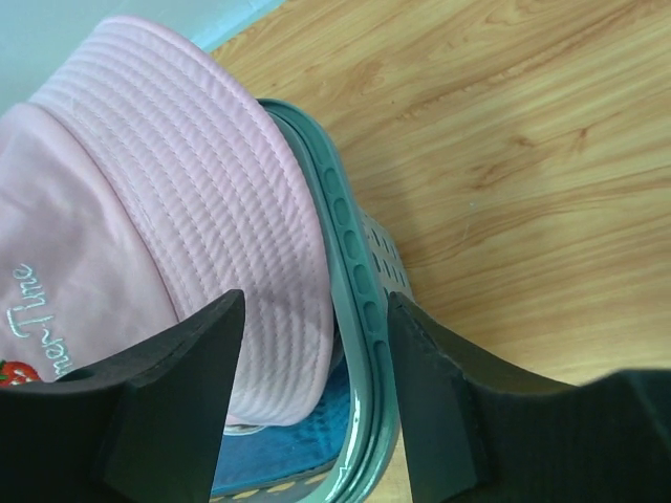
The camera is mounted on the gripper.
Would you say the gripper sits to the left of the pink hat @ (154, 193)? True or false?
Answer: False
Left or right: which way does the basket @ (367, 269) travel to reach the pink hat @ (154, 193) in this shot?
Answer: Left
